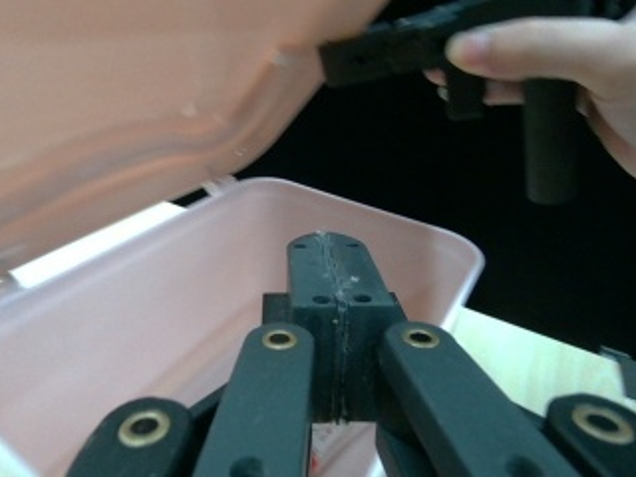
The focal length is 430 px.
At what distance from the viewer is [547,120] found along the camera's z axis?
21.1cm

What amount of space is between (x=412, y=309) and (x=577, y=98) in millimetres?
143

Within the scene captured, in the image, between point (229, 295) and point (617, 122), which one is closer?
point (617, 122)

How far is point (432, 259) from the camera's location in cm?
26.3

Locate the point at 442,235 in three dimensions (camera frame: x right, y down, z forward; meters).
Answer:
(0.071, -0.002, 0.255)

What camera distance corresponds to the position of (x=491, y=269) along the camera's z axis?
0.768 m

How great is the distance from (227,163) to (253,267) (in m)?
0.087

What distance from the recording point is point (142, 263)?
226 millimetres

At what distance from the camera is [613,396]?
1.079 ft

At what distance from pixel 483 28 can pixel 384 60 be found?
52 mm

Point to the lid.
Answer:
(96, 120)

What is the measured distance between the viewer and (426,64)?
21.5 centimetres

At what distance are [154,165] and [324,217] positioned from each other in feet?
0.379

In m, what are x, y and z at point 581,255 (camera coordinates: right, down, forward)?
(0.415, 0.027, 0.710)

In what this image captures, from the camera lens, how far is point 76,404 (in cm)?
21.3

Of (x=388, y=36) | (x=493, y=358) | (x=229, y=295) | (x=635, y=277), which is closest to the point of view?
(x=388, y=36)

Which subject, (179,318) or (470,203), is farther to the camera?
(470,203)

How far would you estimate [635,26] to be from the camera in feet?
0.536

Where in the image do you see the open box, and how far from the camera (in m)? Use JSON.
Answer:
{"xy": [163, 328], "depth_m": 0.259}
